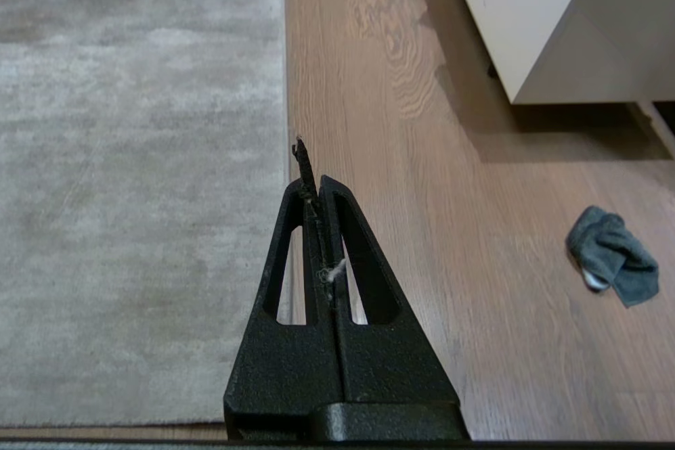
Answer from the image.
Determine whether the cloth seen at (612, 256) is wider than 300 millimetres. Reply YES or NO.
NO
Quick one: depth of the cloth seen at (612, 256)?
roughly 799 millimetres
